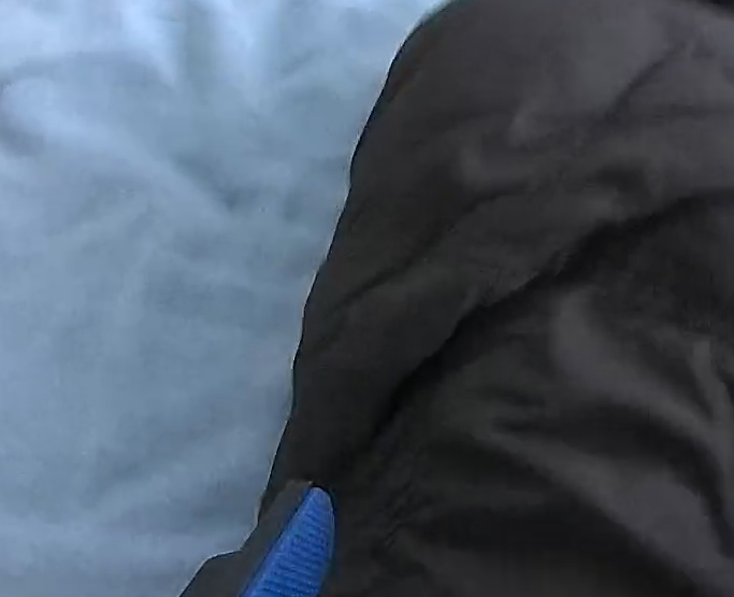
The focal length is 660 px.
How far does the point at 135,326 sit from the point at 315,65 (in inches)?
5.94

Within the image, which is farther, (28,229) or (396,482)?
(28,229)

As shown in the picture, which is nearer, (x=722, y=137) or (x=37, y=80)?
(x=722, y=137)

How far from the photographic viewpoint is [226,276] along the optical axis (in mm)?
234

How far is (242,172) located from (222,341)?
0.253 ft

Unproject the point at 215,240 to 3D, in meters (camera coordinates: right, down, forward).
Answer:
(-0.058, -0.021, 0.243)

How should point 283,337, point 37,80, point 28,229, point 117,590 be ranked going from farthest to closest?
1. point 37,80
2. point 28,229
3. point 283,337
4. point 117,590

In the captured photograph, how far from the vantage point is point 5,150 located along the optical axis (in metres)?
0.272

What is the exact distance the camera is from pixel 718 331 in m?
0.125

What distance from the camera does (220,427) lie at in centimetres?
20.1

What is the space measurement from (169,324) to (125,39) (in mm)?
178

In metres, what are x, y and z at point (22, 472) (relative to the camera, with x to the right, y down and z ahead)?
(-0.118, 0.054, 0.193)

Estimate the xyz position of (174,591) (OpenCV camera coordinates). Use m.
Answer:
(-0.060, 0.081, 0.172)

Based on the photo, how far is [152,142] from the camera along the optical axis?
27.2cm

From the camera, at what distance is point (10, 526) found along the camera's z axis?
0.183 m

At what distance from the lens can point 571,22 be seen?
0.617ft

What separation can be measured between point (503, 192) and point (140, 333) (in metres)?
0.135

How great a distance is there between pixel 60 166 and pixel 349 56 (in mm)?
144

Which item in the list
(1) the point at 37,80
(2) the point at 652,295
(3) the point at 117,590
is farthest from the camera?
(1) the point at 37,80

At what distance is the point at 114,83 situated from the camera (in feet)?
0.962

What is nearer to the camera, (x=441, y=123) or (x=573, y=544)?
(x=573, y=544)

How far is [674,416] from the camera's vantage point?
0.116 meters
